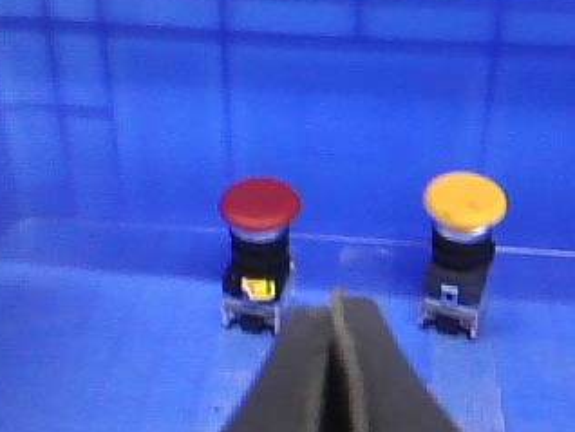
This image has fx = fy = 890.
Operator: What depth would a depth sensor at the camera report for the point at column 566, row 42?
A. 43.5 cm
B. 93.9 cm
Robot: A.
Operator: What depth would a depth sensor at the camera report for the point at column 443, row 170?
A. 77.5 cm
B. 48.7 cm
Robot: B.
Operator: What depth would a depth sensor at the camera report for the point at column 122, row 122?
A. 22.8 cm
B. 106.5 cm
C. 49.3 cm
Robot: C.
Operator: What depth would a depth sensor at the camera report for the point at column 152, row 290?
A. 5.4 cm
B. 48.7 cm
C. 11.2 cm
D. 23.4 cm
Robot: B.
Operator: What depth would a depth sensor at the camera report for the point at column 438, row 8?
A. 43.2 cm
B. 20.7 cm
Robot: A.
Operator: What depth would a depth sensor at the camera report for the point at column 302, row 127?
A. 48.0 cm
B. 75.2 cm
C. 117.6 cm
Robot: A.
